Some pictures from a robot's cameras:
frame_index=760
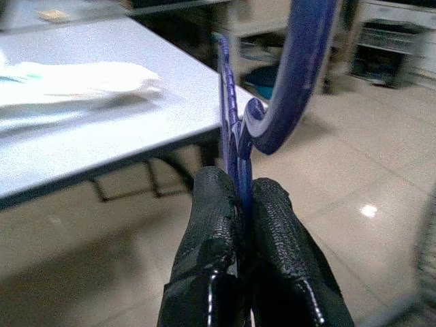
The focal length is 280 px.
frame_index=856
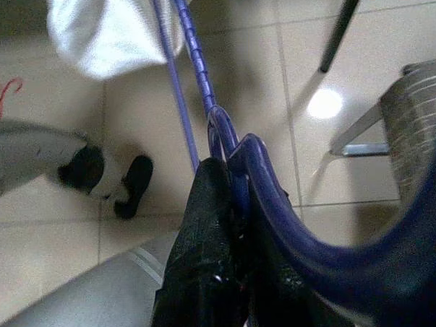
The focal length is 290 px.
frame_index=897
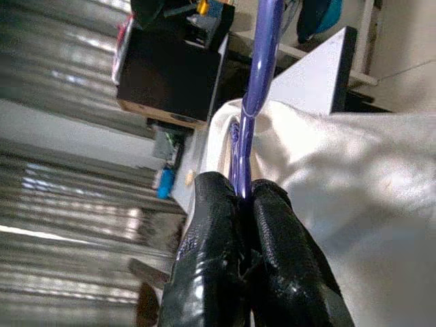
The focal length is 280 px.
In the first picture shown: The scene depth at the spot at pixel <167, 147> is 12 in.
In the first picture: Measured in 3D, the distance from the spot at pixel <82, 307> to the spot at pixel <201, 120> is 33 in.
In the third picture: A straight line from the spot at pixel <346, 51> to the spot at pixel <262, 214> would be 14 in long.
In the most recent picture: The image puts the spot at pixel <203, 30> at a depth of 44 in.
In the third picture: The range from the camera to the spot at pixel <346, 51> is 14 in.
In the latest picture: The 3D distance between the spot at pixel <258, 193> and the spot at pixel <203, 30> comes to 46 in.
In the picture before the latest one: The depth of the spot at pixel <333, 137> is 29 in.
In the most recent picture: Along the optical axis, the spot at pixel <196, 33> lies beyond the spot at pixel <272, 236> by 41 in.
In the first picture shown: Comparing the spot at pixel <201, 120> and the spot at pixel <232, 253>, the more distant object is the spot at pixel <201, 120>.
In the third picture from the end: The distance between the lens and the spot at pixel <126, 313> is 33 in.
